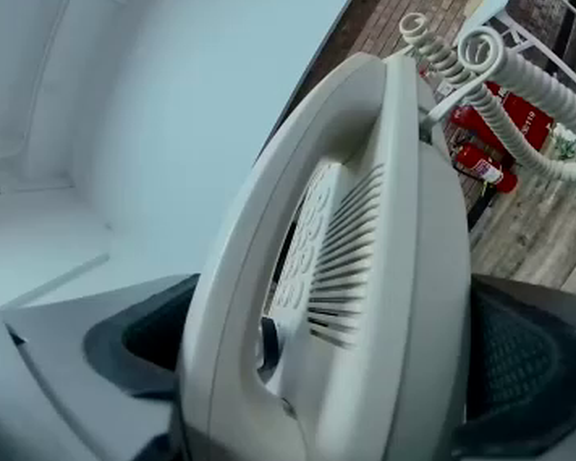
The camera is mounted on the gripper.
[INFO] est. distance the spot at <164, 83> to the spot at <421, 295> (cm): 186
[INFO] lens-to-spot at <421, 295> distance (cm): 6
[INFO] the spot at <164, 83> depth from viewpoint (cm): 139
[INFO] closer one (the spot at <199, 170>, the spot at <486, 139>): spot at <486, 139>
